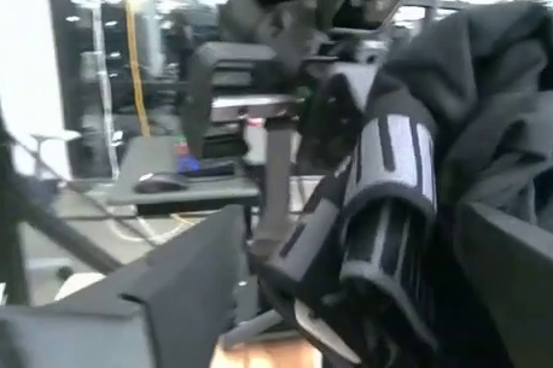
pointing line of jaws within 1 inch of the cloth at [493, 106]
no

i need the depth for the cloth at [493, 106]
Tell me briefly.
The camera is separated from the cloth at [493, 106] by 5.0 inches.

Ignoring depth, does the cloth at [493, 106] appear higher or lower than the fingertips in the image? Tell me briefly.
The cloth at [493, 106] is higher in the image.

